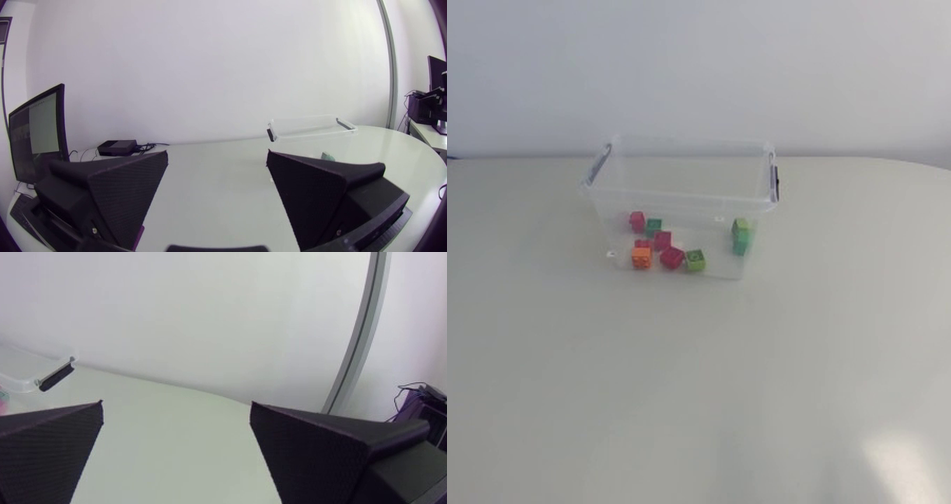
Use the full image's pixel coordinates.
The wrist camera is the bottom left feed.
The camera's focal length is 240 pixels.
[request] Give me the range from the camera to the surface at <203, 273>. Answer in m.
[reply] 0.680 m
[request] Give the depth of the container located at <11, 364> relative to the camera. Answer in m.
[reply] 0.539 m
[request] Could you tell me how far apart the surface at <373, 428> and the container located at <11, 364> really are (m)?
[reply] 0.853 m
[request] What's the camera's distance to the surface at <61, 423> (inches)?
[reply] 2.7 in
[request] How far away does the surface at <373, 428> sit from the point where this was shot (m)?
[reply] 0.064 m
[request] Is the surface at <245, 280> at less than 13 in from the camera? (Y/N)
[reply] N
